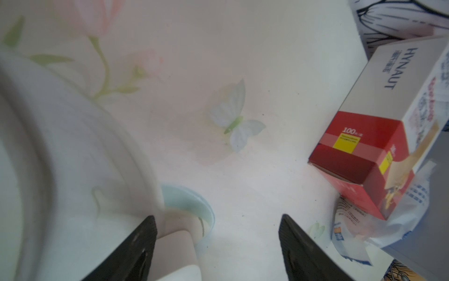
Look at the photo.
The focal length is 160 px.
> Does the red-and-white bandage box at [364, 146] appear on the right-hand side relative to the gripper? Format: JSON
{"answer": true}
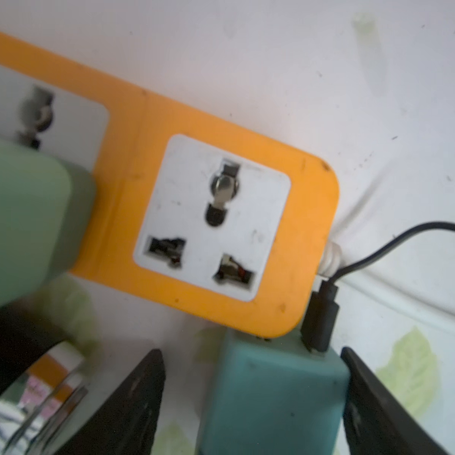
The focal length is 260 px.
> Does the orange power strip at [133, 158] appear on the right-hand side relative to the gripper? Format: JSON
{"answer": false}
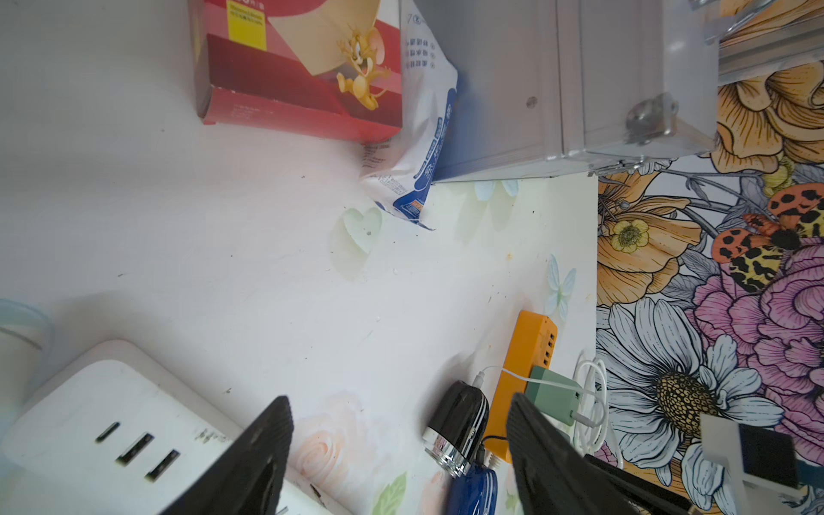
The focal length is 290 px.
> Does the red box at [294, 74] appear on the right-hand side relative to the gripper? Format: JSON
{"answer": false}
